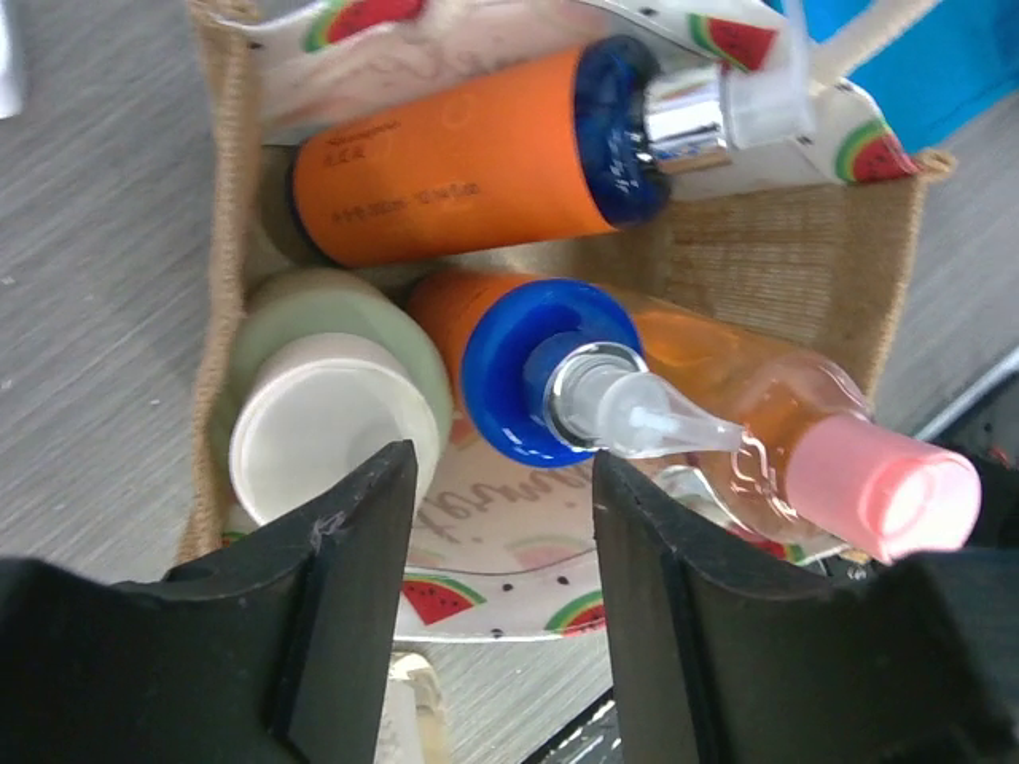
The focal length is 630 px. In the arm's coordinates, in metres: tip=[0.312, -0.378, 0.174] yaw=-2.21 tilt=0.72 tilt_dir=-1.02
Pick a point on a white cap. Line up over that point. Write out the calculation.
White cap: pixel (330, 398)
Spot straight below the gripper: (470, 423)
Offset right in the picture ≈ -0.038 m
Offset up in the picture ≈ 0.016 m
Picture right, in the arm's axes = (cos(yaw), sin(yaw)) = (cos(-2.21), sin(-2.21)) = (-0.597, -0.803)
Picture up, in the arm's axes = (-sin(yaw), cos(yaw)) = (0.803, -0.597)
Move = offset right * picture right + offset up * picture up = -0.038 * (-0.597, -0.803) + 0.016 * (0.803, -0.597) = (0.036, 0.021) m
Target = tip + move = (0.312, -0.378) + (0.036, 0.021) = (0.348, -0.357) m
Distance to move = sqrt(0.036^2 + 0.021^2) = 0.042 m
Lined up to begin with (within 0.02 m)? 0.042 >= 0.02, so no
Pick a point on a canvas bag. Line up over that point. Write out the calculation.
Canvas bag: pixel (804, 266)
Spot straight below the gripper: (470, 423)
Offset right in the picture ≈ 0.130 m
Offset up in the picture ≈ 0.043 m
Picture right, in the arm's axes = (cos(yaw), sin(yaw)) = (cos(-2.21), sin(-2.21)) = (-0.597, -0.803)
Picture up, in the arm's axes = (-sin(yaw), cos(yaw)) = (0.803, -0.597)
Move = offset right * picture right + offset up * picture up = 0.130 * (-0.597, -0.803) + 0.043 * (0.803, -0.597) = (-0.043, -0.130) m
Target = tip + move = (0.312, -0.378) + (-0.043, -0.130) = (0.269, -0.508) m
Distance to move = sqrt((-0.043)^2 + (-0.130)^2) = 0.137 m
Lined up to begin with (within 0.02 m)? 0.137 >= 0.02, so no
